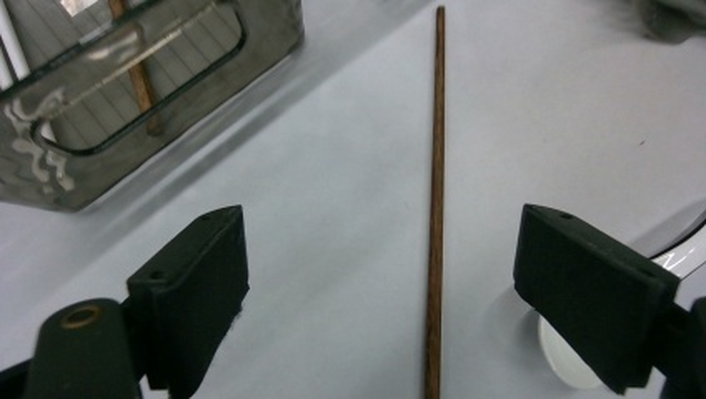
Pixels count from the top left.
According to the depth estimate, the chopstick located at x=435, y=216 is 7.1 in from the camera.
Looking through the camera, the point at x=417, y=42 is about 7.7 in away.
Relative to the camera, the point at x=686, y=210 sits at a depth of 7.4 in.
